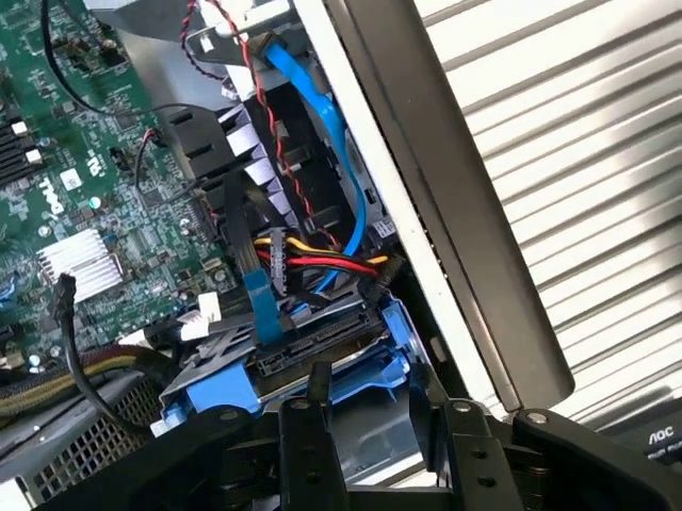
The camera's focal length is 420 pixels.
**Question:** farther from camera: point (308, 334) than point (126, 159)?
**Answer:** nope

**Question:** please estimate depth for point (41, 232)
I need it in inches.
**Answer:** In camera coordinates, point (41, 232) has a depth of 11.9 inches.

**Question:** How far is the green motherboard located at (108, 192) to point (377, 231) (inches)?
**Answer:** As the crow flies, the green motherboard located at (108, 192) to point (377, 231) is 8.6 inches.

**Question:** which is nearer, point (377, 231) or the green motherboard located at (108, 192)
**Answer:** In this photo, of point (377, 231) and the green motherboard located at (108, 192), the one closer to the camera is point (377, 231).

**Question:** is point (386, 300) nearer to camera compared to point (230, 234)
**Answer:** nope

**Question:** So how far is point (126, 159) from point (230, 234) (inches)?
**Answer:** Going straight from point (126, 159) to point (230, 234) covers 8.1 inches.

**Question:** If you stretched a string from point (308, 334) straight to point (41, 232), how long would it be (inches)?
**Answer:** The 3D distance between point (308, 334) and point (41, 232) comes to 9.3 inches.

